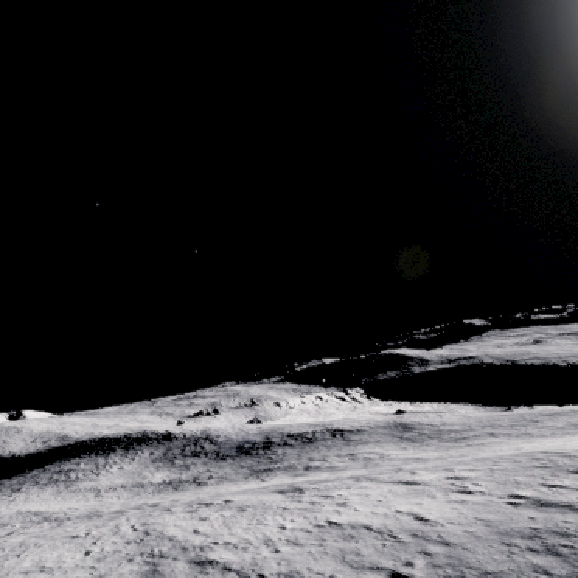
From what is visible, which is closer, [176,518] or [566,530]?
[566,530]

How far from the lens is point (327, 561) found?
12.2 metres

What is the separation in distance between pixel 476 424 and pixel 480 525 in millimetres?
49696

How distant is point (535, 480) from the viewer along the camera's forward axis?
55.0 feet

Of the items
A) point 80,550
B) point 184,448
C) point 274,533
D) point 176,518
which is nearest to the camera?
point 274,533

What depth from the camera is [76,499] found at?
51605 mm

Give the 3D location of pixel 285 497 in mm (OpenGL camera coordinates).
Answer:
(-97, -9291, -20947)

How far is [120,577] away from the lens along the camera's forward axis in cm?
1340

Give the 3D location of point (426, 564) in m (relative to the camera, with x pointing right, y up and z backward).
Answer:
(3.35, -6.77, -11.16)

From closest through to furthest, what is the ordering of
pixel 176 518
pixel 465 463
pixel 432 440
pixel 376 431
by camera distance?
pixel 176 518 < pixel 465 463 < pixel 432 440 < pixel 376 431

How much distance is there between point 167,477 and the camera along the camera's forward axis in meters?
59.1

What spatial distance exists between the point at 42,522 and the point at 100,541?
24.8 meters

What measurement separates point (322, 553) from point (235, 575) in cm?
233

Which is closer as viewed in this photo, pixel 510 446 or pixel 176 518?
pixel 176 518

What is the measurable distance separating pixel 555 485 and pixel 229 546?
36.5 feet

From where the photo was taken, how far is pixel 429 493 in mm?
17235

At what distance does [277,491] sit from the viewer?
76.7ft

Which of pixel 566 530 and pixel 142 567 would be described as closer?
pixel 566 530

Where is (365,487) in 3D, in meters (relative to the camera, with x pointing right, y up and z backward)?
(3.34, -8.63, -20.24)

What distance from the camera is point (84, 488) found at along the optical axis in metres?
57.5

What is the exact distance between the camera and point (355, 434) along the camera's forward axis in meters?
63.3

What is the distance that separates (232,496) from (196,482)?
30172mm

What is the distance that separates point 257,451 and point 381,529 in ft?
173
